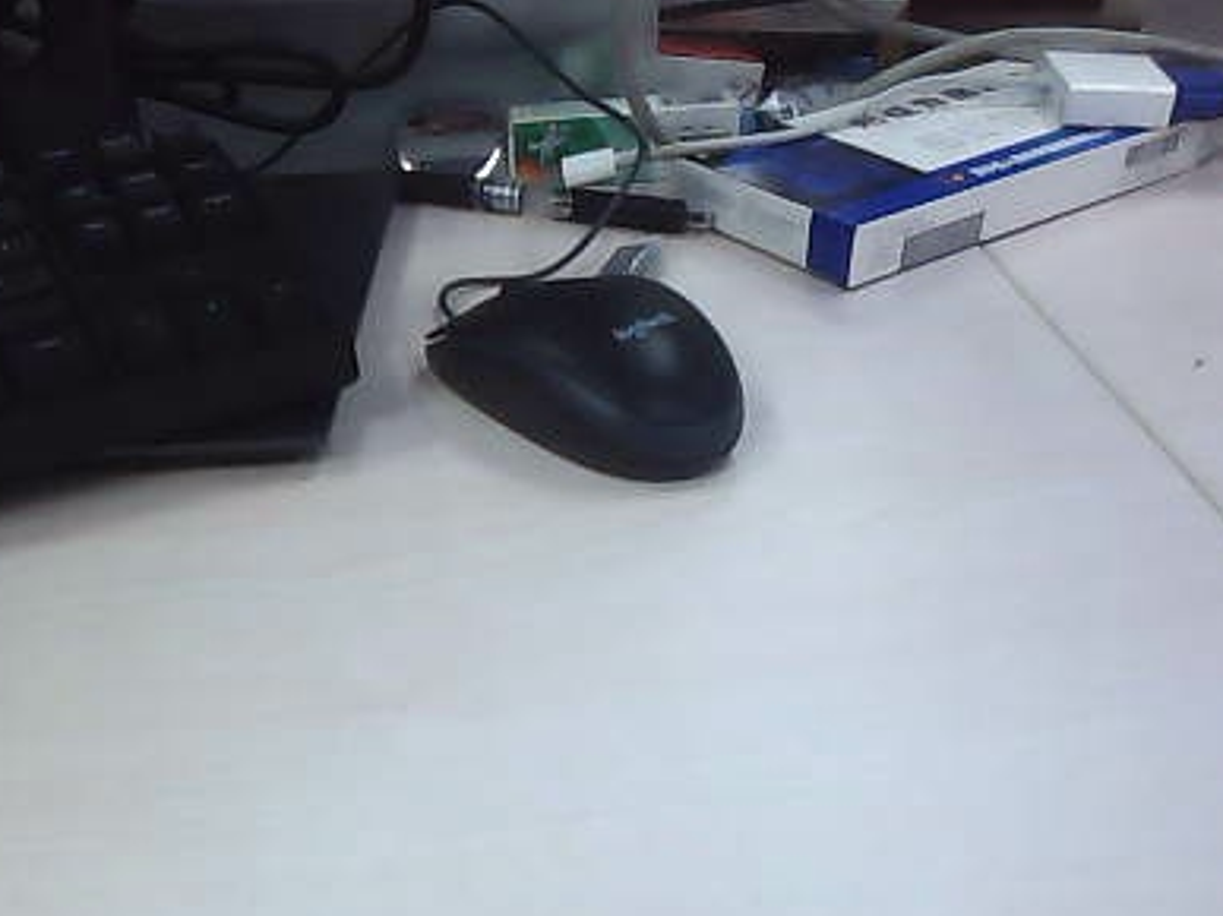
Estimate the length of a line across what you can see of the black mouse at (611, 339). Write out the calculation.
Physical span ≈ 6.0 cm
Endpoints: (532, 445), (656, 281)
Span in the image = √((656 − 532)² + (445 − 281)²) = 206 px
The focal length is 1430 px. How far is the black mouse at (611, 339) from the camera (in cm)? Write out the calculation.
Depth = focal length × physical span / span in the image = 1430 × 6.0 / 206 = 41.7 cm
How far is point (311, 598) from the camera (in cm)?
36.2
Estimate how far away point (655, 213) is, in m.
0.537
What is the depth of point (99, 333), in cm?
39.5
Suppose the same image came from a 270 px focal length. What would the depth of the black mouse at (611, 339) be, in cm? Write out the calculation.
Depth = focal length × physical span / span in the image = 270 × 6.0 / 206 = 7.9 cm
